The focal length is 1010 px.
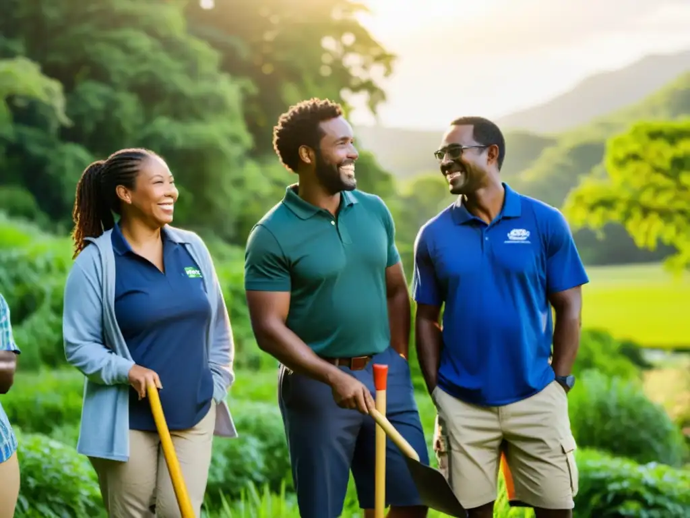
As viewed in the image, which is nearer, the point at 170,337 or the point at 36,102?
the point at 170,337

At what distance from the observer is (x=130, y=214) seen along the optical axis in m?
3.63

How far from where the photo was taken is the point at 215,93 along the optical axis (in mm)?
14148

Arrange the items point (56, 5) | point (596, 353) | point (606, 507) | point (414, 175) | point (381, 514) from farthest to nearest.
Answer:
1. point (414, 175)
2. point (56, 5)
3. point (596, 353)
4. point (606, 507)
5. point (381, 514)

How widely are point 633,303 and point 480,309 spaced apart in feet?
66.9

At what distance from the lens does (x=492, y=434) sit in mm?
3732

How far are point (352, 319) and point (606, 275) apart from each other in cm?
2170

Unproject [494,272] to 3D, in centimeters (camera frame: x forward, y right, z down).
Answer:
(367, 55, 5)

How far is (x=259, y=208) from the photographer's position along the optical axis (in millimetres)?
14055

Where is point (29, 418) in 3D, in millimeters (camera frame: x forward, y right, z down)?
(7902, -2465, 1247)

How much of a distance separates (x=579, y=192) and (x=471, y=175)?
33.9 ft

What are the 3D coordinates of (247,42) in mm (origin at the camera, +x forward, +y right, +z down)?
(16656, -1606, -3563)

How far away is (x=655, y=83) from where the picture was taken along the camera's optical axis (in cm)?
3216

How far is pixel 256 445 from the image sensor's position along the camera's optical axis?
6.72 m

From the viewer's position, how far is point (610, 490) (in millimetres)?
5695

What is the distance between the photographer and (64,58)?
47.5 ft

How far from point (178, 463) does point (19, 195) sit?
407 inches

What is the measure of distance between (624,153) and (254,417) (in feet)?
26.7

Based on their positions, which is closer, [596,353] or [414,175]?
[596,353]

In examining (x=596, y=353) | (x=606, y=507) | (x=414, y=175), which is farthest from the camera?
(x=414, y=175)

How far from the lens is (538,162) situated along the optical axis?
97.6 ft

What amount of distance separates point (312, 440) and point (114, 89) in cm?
1138

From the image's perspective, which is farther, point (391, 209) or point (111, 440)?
point (391, 209)
